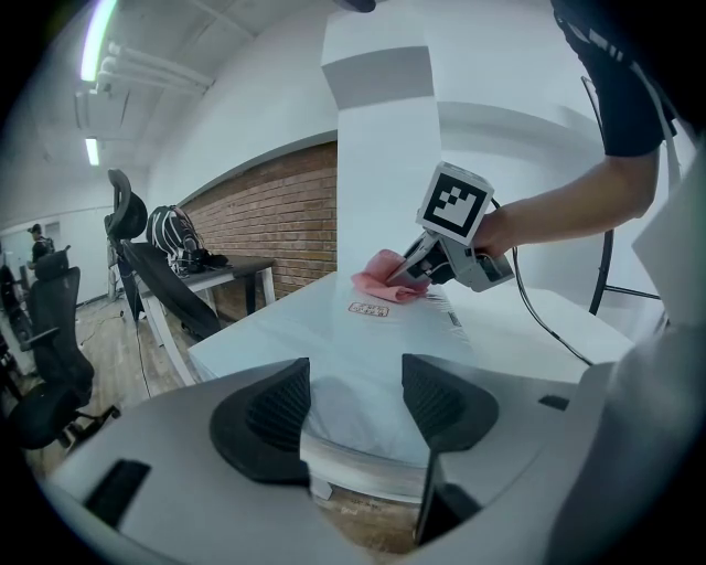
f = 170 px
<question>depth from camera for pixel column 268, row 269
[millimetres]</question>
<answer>1108</answer>
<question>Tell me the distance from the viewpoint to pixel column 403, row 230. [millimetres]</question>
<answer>602</answer>
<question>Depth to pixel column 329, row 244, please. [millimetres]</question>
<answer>948</answer>
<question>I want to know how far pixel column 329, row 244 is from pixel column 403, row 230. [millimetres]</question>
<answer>480</answer>
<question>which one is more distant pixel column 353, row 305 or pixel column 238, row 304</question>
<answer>pixel column 238, row 304</answer>
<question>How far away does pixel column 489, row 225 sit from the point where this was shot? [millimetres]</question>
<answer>166</answer>
